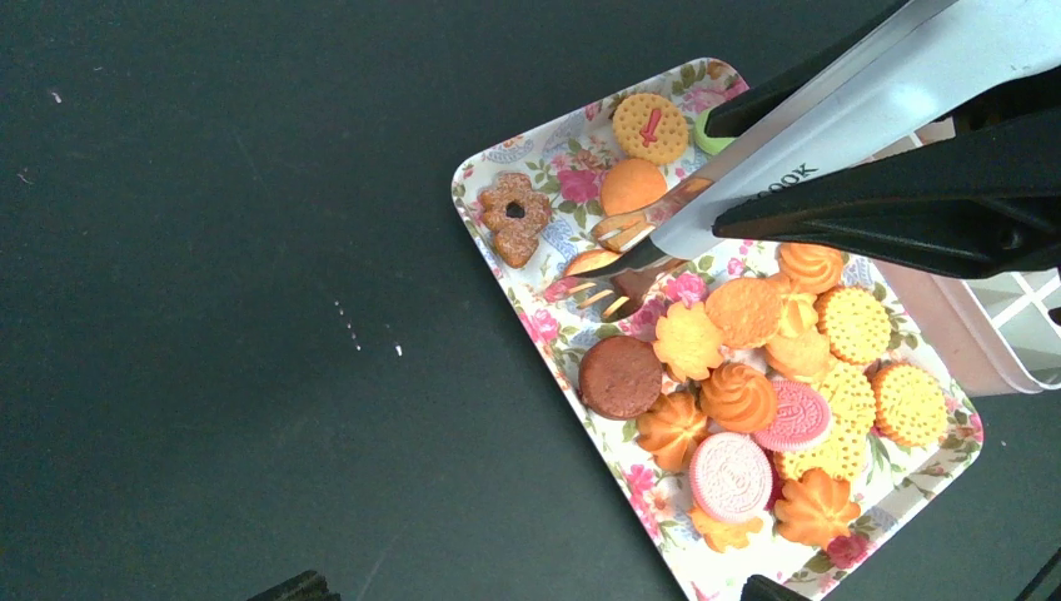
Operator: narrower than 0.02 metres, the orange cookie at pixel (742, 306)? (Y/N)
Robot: N
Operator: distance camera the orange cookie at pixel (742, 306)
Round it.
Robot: From where the picture was taken, the orange cookie at pixel (742, 306) is about 0.31 metres away.
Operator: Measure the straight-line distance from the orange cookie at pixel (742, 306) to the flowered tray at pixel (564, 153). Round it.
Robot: The distance separating the orange cookie at pixel (742, 306) and the flowered tray at pixel (564, 153) is roughly 0.14 metres.
